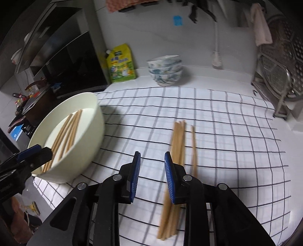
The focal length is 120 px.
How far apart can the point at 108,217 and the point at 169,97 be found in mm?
324

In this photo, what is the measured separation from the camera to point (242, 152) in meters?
0.183

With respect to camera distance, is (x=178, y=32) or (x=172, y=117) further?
(x=178, y=32)

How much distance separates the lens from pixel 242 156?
17.7 cm

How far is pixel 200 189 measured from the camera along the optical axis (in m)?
0.063

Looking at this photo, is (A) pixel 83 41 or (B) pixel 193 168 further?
(A) pixel 83 41

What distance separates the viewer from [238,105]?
0.256m

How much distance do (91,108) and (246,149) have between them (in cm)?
43.4

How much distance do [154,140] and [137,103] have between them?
14.9cm

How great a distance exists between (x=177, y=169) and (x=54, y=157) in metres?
0.318

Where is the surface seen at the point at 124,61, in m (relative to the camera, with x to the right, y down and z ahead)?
(-0.125, -0.303, 0.445)

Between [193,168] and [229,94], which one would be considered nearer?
[193,168]

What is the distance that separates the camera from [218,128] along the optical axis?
0.773 ft

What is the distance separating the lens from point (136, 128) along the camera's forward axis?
0.276m

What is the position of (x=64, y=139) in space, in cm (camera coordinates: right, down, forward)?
(-25.2, 3.0, 26.6)

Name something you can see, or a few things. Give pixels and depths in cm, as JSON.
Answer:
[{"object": "checked cloth", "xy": [227, 132], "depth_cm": 22.3}]

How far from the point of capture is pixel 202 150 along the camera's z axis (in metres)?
0.209

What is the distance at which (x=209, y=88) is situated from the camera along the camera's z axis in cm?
35.1
